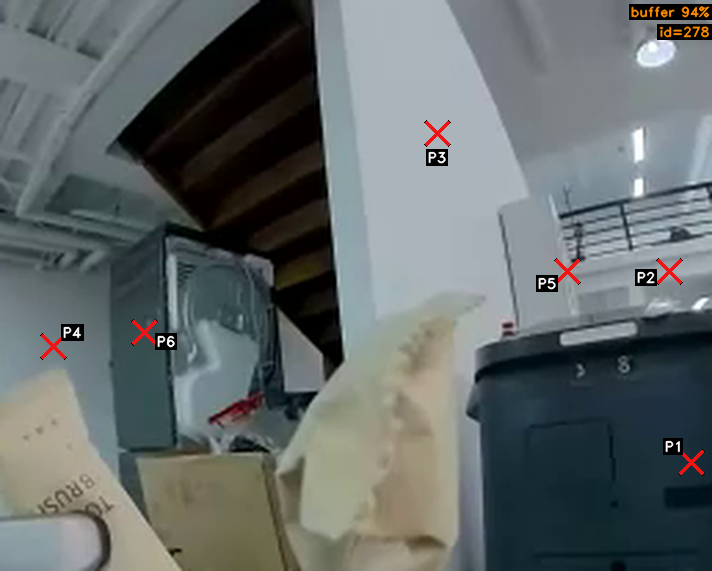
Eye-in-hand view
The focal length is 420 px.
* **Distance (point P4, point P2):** 6.49 meters
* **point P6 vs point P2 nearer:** point P6
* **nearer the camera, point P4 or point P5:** point P5
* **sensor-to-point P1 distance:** 0.54 meters
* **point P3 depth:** 1.54 meters
